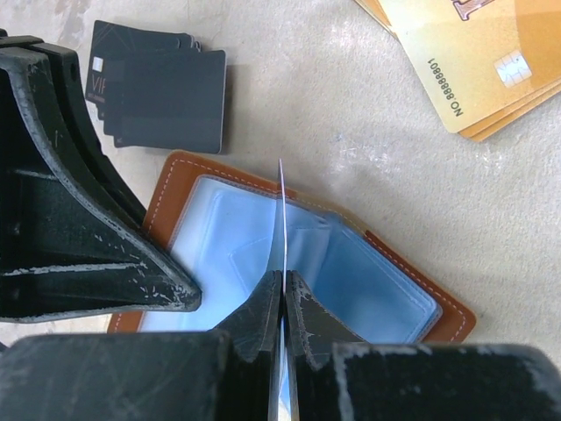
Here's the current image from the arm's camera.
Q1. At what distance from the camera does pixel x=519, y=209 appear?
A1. 0.143 metres

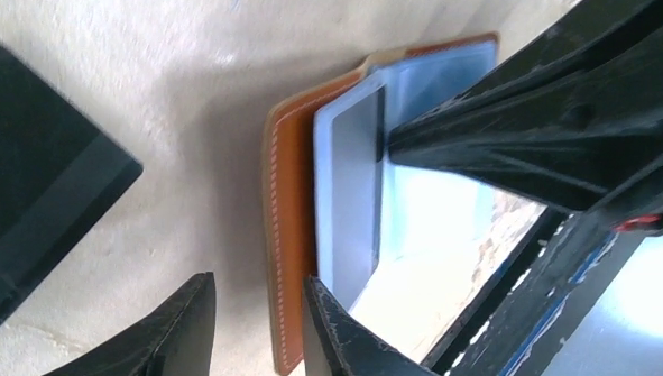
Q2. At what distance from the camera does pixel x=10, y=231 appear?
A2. 0.129 metres

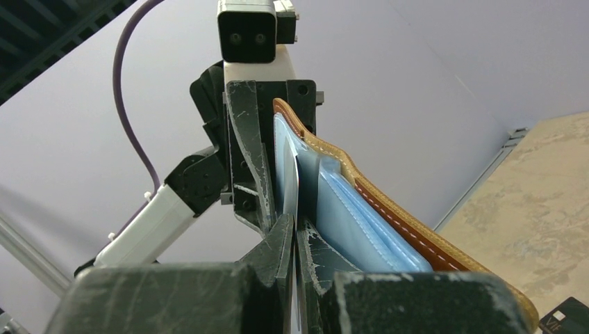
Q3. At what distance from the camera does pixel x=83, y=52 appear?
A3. 0.675 metres

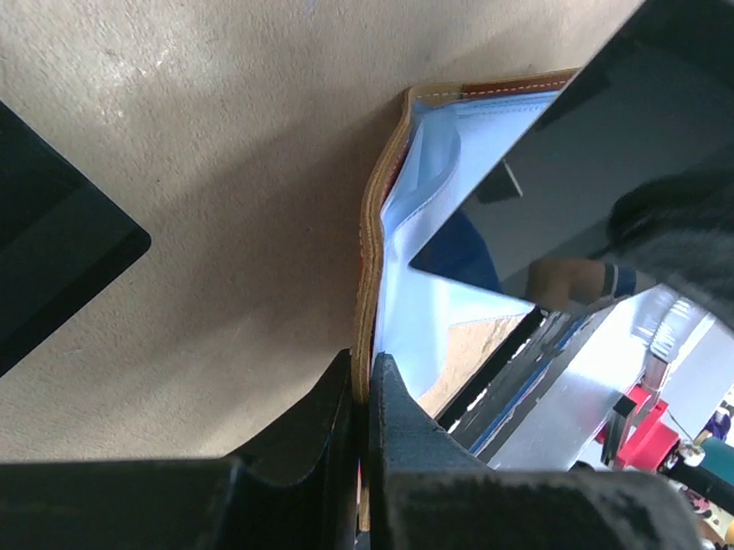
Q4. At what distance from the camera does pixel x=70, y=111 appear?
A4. 0.092 metres

